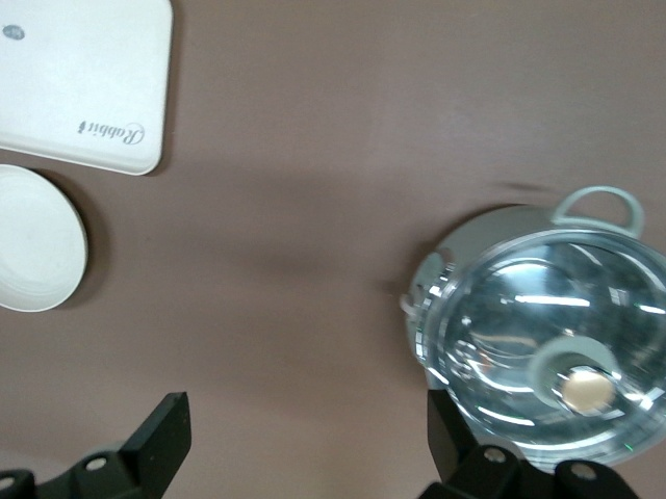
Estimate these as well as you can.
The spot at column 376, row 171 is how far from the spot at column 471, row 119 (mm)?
About 121 millimetres.

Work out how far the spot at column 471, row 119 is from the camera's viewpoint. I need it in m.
About 0.450 metres.

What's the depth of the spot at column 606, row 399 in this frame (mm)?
About 312 millimetres.

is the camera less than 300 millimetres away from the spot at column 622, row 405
No.

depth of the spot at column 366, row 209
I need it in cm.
About 48.7 centimetres.

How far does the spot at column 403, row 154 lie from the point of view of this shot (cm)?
About 46.7 centimetres.

